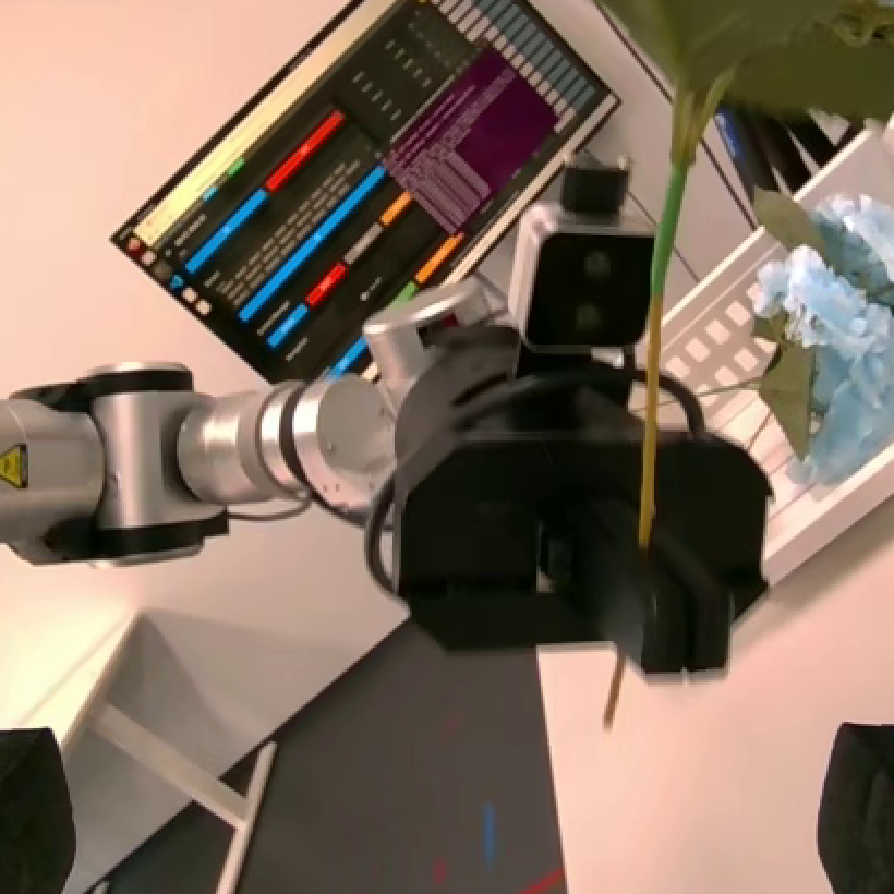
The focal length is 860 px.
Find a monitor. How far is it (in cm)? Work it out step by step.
Position in the image: (380, 164)
Edge pixels: (210, 328), (535, 12)
Apparent size = sqrt((535 - 210)^2 + (328 - 12)^2) = 453 px
Real size: about 109.6 cm
Distance from the camera = focal length * real size / apparent size = 860 * 109.6 / 453 = 208.1 cm
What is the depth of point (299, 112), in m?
1.945
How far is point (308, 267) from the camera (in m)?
1.918
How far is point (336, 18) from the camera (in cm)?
198.4
